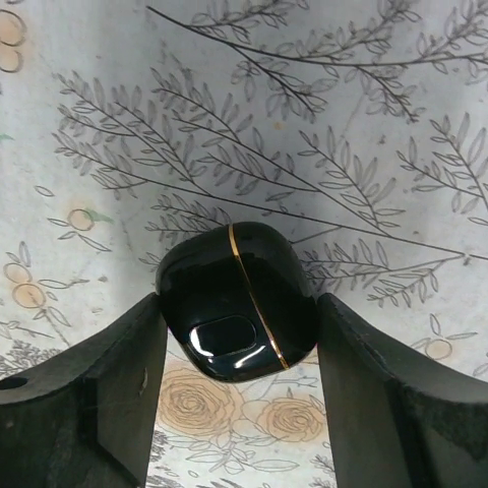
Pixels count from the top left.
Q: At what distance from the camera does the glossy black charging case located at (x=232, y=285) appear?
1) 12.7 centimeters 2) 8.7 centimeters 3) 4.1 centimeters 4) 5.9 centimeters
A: 1) 12.7 centimeters
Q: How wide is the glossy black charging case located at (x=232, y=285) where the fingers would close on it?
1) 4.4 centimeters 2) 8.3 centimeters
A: 1) 4.4 centimeters
